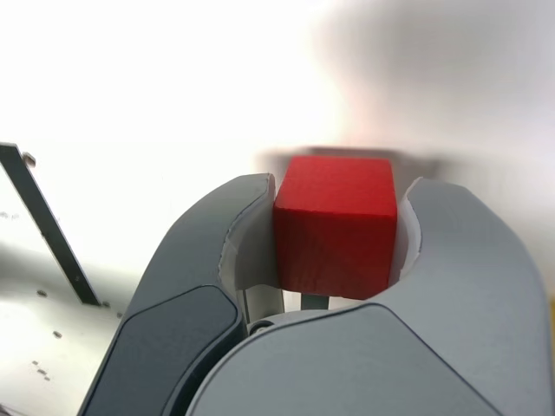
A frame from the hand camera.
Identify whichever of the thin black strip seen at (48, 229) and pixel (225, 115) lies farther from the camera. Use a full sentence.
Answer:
Seen from the camera, of the thin black strip seen at (48, 229) and pixel (225, 115) the further one is the thin black strip seen at (48, 229).
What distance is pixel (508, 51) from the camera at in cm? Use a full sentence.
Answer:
From where the picture was taken, pixel (508, 51) is about 11.9 cm away.
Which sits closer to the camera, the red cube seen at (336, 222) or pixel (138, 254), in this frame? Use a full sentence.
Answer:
From the camera's viewpoint, the closer of the red cube seen at (336, 222) and pixel (138, 254) is the red cube seen at (336, 222).
